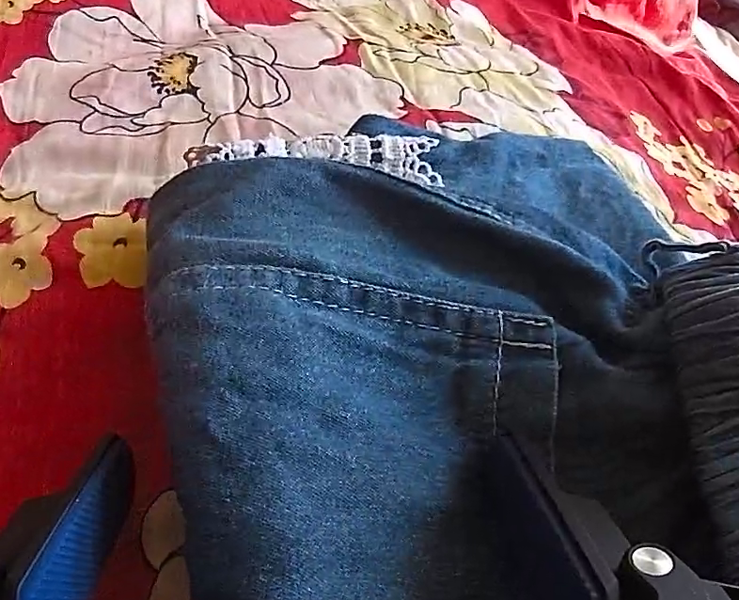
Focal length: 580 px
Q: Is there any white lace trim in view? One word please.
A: Yes
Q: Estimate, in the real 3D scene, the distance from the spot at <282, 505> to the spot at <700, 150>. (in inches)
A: Around 13.9 inches.
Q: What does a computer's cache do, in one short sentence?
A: It keeps frequently used data close by so it can be accessed faster.
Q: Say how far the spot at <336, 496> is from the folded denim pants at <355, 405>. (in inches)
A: Around 0.7 inches.
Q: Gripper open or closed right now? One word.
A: Open
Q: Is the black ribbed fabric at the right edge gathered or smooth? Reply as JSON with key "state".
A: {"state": "gathered"}
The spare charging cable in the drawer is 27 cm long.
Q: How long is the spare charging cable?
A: The spare charging cable is 27 cm long.
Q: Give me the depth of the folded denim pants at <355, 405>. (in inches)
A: Around 4.2 inches.
